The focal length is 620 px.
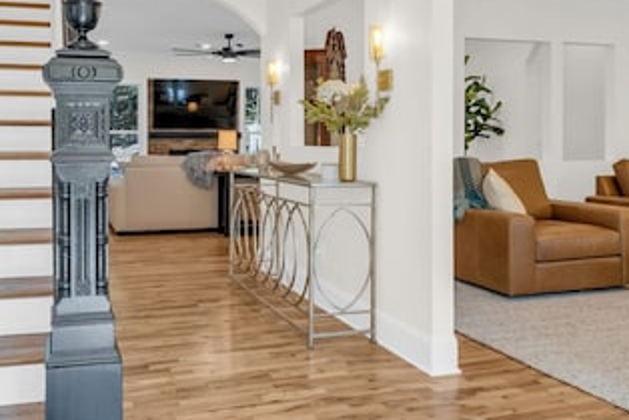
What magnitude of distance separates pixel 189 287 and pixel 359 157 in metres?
1.74

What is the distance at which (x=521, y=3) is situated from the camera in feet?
20.2

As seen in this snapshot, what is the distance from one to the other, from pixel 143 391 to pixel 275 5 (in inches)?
131

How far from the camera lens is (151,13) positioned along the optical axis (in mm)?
7450

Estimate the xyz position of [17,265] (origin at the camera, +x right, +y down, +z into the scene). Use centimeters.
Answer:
(-129, 24, 257)

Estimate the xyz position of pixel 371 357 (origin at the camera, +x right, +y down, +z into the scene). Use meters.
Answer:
(0.28, 0.77, 3.58)

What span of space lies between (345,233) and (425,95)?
1.25 meters

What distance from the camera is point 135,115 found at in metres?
11.8

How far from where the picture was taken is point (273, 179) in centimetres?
407

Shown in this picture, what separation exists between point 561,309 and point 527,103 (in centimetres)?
329

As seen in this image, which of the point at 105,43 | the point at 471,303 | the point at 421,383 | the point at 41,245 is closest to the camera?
the point at 41,245

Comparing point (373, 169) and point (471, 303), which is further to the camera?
point (471, 303)

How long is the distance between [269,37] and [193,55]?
6.55 meters

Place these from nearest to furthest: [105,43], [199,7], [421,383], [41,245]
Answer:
[41,245] → [421,383] → [199,7] → [105,43]

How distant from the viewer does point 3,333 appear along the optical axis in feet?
7.69

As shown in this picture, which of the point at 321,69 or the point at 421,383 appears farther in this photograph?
the point at 321,69

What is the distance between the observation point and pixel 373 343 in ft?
12.4

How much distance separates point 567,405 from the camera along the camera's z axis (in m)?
3.12

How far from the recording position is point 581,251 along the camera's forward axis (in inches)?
198

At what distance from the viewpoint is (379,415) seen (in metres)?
2.89

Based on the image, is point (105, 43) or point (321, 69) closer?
point (321, 69)

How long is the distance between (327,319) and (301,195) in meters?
0.92

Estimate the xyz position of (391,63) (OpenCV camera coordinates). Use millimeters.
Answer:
(420, -834, 3530)
